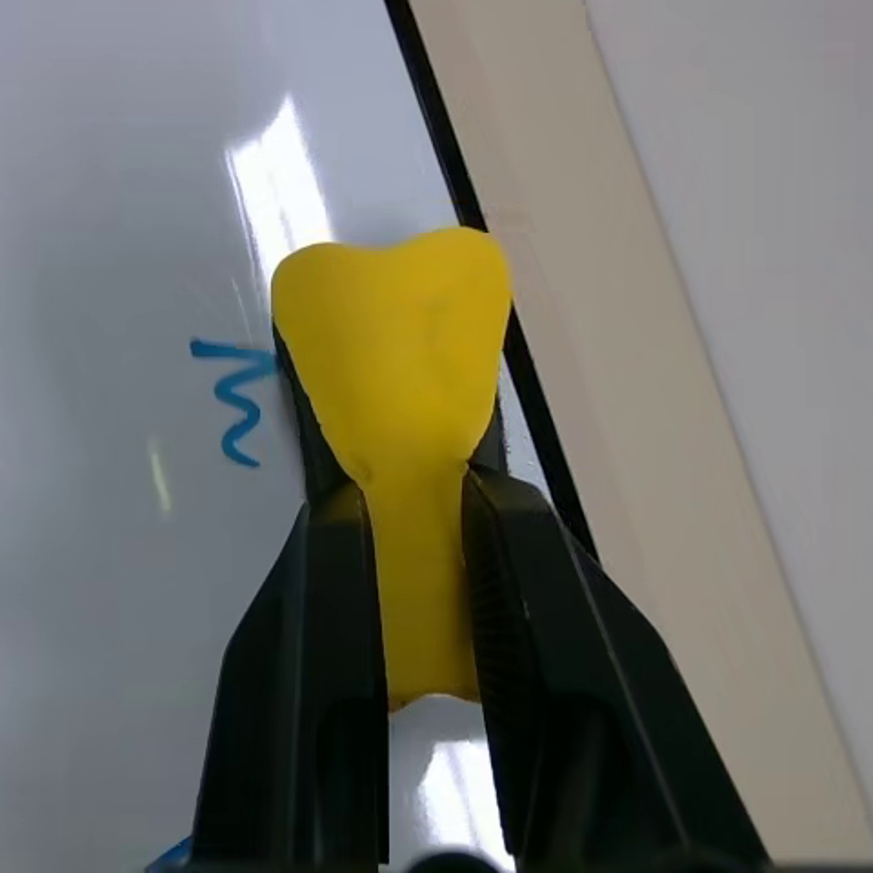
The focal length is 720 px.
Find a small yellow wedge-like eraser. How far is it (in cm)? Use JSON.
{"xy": [391, 331], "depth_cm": 10.4}
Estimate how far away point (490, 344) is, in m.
0.108
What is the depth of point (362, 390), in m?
0.101
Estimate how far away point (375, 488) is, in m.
0.097
